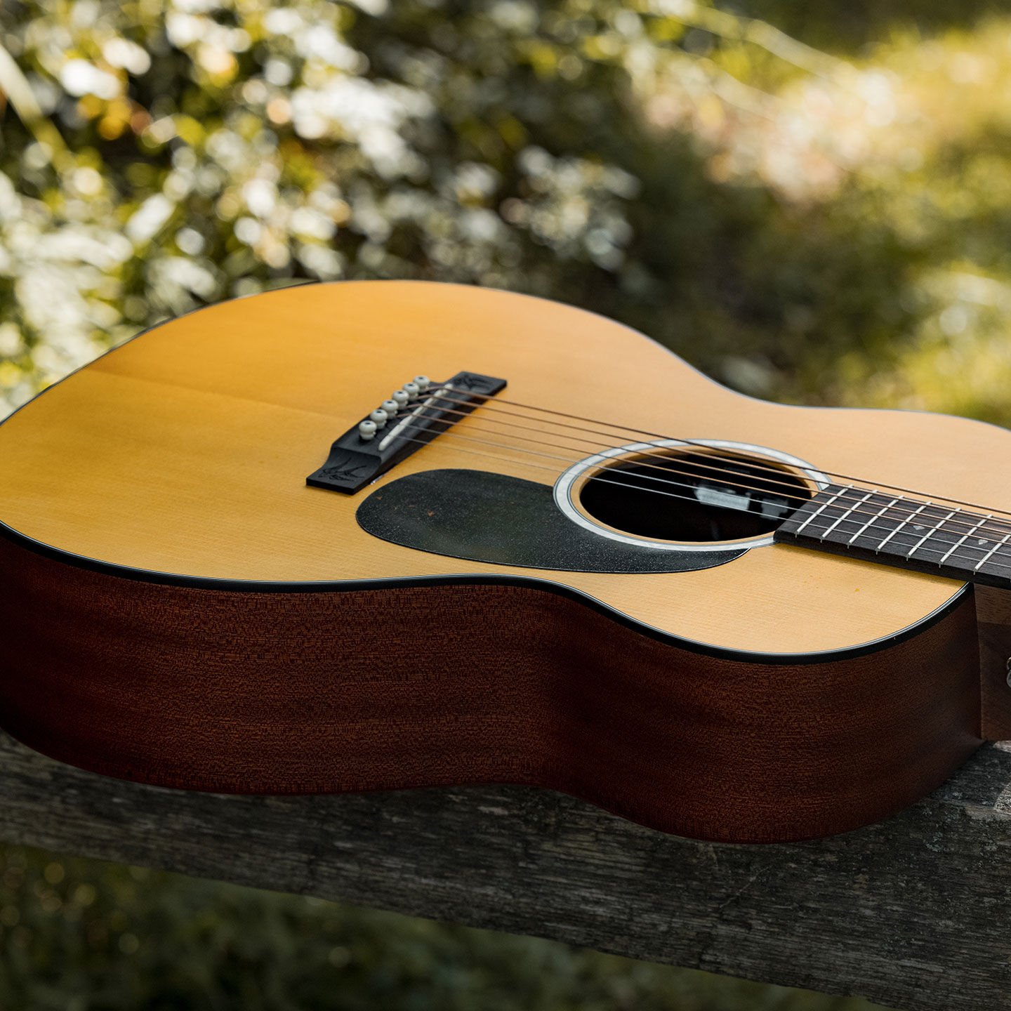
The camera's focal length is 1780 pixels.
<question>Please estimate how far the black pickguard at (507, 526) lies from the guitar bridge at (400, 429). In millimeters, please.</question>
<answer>94</answer>
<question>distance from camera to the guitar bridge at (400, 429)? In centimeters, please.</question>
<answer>83.0</answer>
